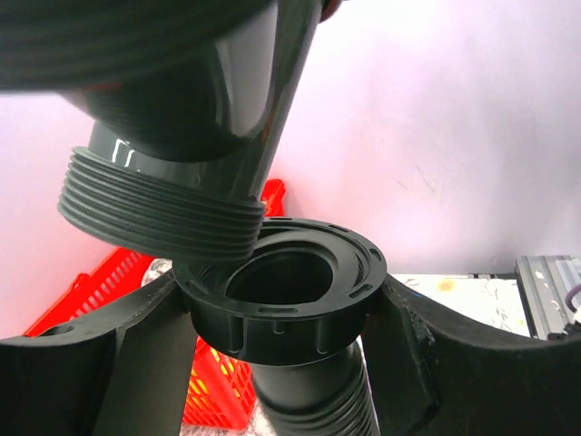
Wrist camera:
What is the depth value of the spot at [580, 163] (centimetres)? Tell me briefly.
The camera is separated from the spot at [580, 163] by 58.3 cm.
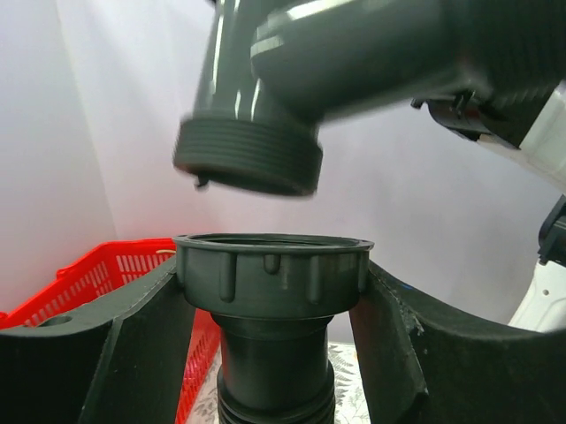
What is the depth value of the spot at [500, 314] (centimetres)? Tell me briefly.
The camera is separated from the spot at [500, 314] by 71.5 cm.
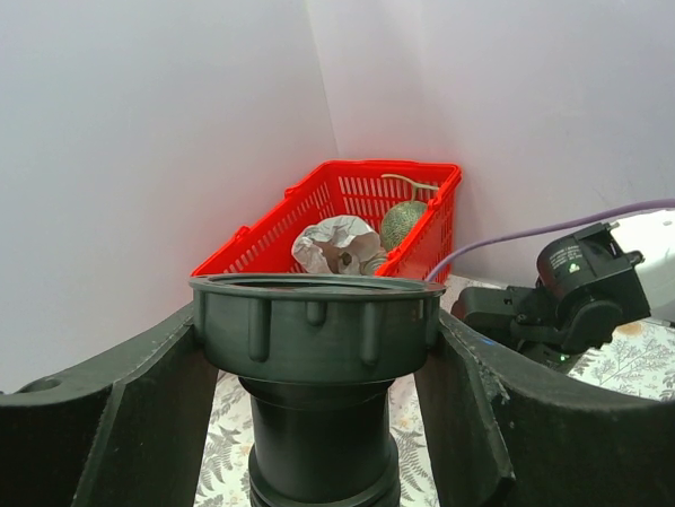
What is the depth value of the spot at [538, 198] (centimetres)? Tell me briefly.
The camera is separated from the spot at [538, 198] by 79.6 cm.
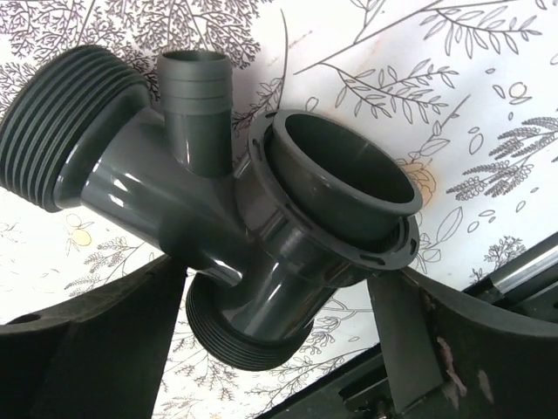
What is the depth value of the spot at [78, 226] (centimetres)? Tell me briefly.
The camera is separated from the spot at [78, 226] by 17.9 cm.
